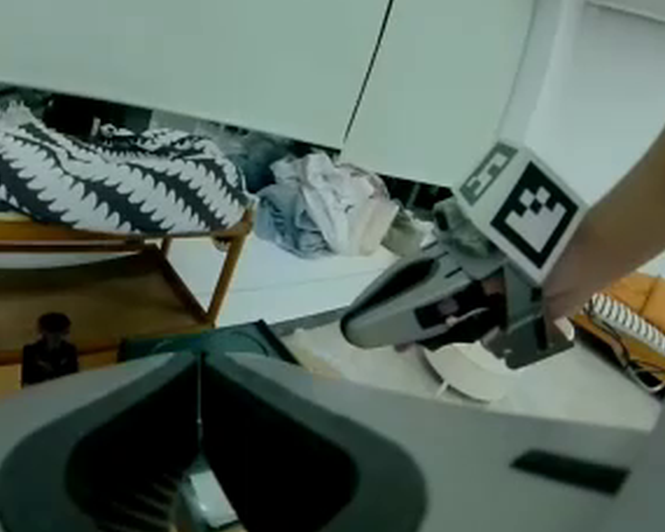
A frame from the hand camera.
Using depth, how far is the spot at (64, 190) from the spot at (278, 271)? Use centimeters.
approx 88.5cm
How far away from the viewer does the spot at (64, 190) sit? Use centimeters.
It's about 28.8cm away.
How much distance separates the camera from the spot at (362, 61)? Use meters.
Close to 1.227m.
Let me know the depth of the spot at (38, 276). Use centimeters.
Close to 55.1cm.
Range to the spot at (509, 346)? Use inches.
Its depth is about 11.7in.
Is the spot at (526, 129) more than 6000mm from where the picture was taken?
No
